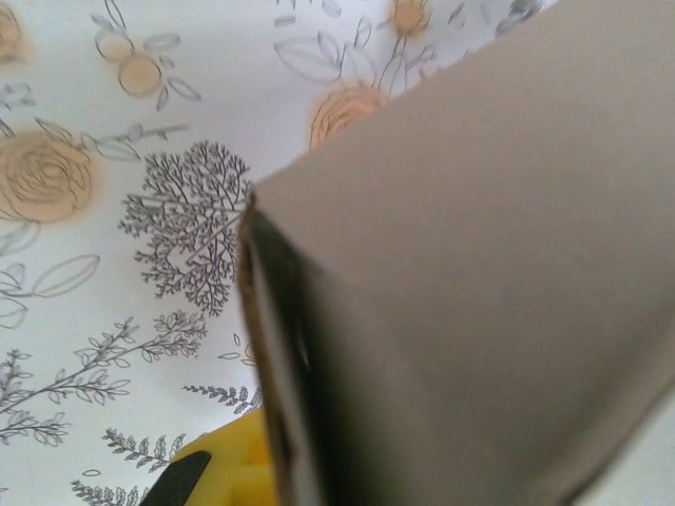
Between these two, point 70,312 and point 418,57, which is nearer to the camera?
point 70,312

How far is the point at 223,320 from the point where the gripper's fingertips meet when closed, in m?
0.074

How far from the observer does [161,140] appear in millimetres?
133

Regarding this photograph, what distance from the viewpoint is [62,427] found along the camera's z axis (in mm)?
135

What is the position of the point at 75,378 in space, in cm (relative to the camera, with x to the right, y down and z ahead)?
(-8.8, 4.1, 13.4)

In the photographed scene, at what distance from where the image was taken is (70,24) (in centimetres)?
11.8

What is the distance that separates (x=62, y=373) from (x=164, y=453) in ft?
0.154

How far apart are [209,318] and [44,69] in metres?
0.091

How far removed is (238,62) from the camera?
0.455ft

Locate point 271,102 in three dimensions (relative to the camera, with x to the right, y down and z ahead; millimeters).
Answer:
(-25, -54, 146)

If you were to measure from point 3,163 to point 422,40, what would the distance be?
15.2cm

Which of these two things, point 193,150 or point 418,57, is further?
point 418,57

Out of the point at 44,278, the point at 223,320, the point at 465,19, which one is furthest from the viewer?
the point at 465,19

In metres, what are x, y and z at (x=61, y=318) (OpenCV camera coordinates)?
(-0.089, 0.021, 0.130)

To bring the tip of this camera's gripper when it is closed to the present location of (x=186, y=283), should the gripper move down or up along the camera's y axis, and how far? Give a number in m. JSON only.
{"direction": "up", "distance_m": 0.024}

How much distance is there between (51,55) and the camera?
0.384 feet

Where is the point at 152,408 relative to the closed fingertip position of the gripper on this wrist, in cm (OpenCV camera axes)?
(-7.0, 2.1, 5.3)

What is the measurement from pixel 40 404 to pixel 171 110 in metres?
0.104

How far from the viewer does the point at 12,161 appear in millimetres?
118

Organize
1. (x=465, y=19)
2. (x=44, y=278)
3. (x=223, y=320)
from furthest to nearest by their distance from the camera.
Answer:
1. (x=465, y=19)
2. (x=223, y=320)
3. (x=44, y=278)

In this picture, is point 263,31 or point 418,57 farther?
point 418,57

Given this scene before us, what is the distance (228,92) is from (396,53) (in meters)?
0.069

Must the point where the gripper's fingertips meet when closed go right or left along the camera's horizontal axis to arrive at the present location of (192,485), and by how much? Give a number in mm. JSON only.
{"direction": "left", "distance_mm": 22}

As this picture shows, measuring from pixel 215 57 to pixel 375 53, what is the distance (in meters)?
0.061

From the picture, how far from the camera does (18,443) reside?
13.1 centimetres

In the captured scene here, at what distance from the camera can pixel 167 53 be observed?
129 millimetres

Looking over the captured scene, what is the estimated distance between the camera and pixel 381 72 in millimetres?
161
